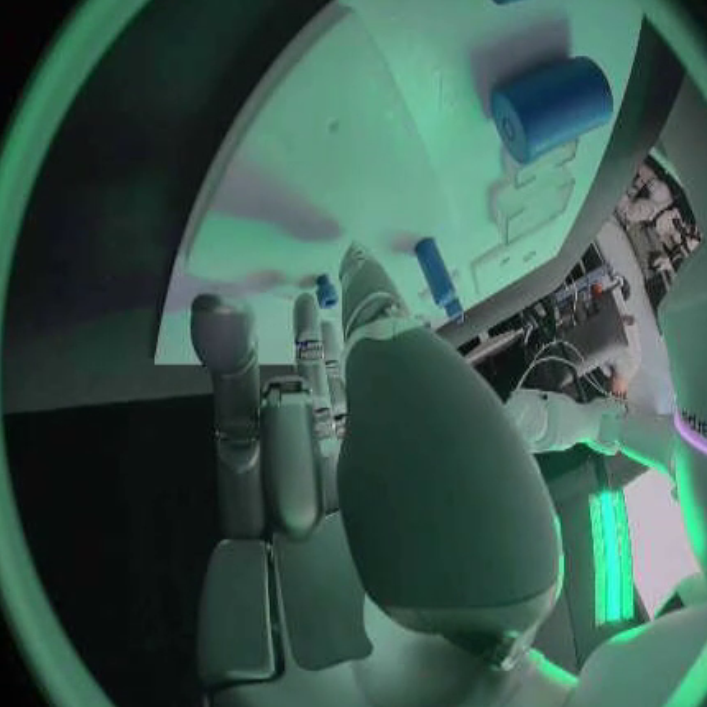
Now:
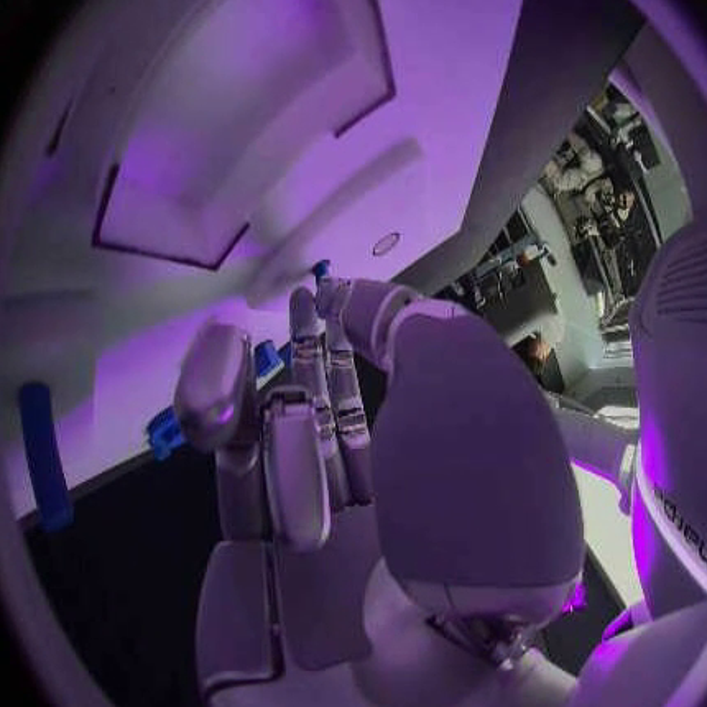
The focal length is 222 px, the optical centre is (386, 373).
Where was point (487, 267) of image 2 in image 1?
[563, 295]
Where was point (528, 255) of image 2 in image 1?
[601, 286]
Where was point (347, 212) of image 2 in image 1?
[527, 239]
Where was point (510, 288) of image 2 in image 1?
[585, 317]
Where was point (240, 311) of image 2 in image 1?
[467, 272]
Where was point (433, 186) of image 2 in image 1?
[553, 231]
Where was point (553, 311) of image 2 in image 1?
[623, 343]
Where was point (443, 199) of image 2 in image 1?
[554, 237]
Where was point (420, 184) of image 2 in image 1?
[549, 230]
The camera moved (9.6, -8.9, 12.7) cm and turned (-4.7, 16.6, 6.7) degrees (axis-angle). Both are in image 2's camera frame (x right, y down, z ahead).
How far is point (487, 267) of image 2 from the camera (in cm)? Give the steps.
Same point in image 1: (563, 295)
Lens distortion: too large to triangulate
Estimated depth ≈ 118.0 cm
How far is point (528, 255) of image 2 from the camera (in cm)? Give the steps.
Same point in image 1: (601, 286)
Lens distortion: too large to triangulate
Estimated depth ≈ 124.4 cm
